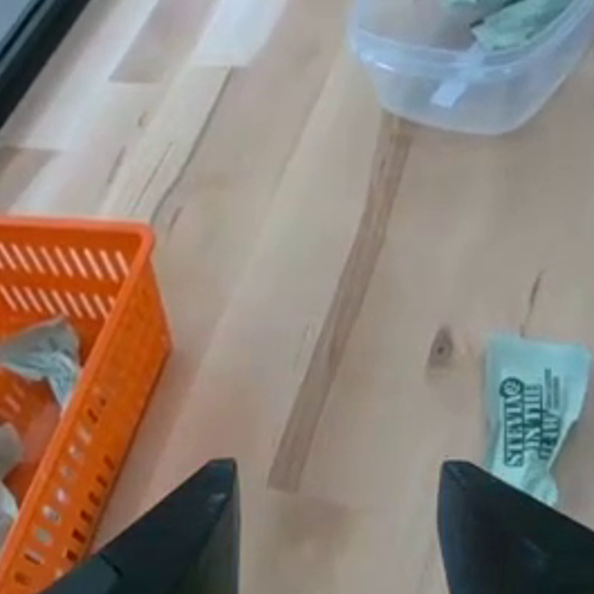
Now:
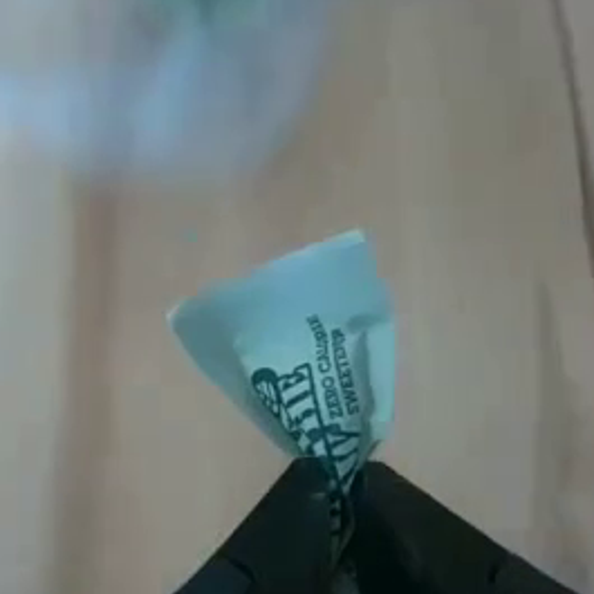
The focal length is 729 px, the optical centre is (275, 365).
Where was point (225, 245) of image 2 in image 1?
[478, 172]
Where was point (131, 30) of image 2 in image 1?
[442, 43]
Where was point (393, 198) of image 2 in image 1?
[589, 169]
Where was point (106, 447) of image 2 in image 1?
[380, 259]
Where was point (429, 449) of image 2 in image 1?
[576, 296]
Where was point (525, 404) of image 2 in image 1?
out of view
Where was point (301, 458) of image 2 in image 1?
on the gripper
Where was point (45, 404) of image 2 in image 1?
[346, 232]
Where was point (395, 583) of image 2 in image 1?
on the gripper
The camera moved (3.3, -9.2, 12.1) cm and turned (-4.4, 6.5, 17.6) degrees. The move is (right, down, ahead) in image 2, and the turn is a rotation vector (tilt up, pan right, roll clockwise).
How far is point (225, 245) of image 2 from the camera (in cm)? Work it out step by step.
Same point in image 1: (478, 172)
Lens distortion: small
Corrected for the turn = (478, 172) rotated by (4.4, -6.5, -17.6) degrees = (320, 75)
Disparity in y = 75 − 245 = -170 px
Pixels from centre = 75 − 365 = -290 px
Depth = (focal length × move down − pixels from centre × move ahead) ÷ disparity = (729 × (-9.2) − (-290) × 12.1) ÷ (-170) = (-6706.8 − (-3509)) ÷ (-170) = -3197.8 ÷ (-170) = 18.8 cm
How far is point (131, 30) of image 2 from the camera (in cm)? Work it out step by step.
Same point in image 1: (442, 43)
Lens distortion: small
Corrected for the turn = (442, 43) rotated by (4.4, -6.5, -17.6) degrees = (247, -46)
Disparity in x = 247 − 131 = 116 px
Pixels from centre = 247 − 275 = -28 px
Depth = (focal length × move right − pixels from centre × move ahead) ÷ disparity = (729 × 3.3 − (-28) × 12.1) ÷ 116 = (2405.7 − (-338.8)) ÷ 116 = 2744.5 ÷ 116 = 23.7 cm
